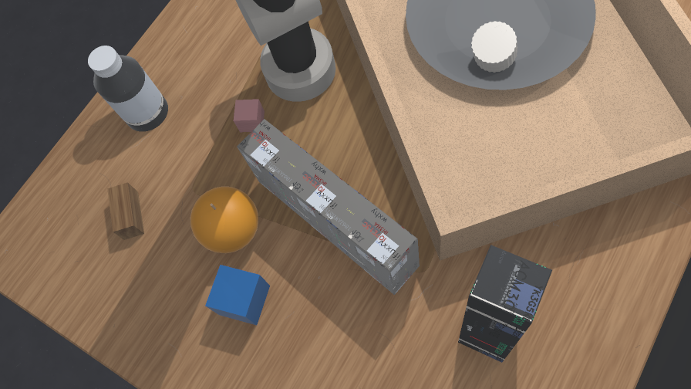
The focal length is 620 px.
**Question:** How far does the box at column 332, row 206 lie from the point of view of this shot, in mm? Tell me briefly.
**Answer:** It's 558 mm away.

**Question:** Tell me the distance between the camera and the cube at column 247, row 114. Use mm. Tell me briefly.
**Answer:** Close to 677 mm.

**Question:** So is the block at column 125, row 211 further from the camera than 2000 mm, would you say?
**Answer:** no

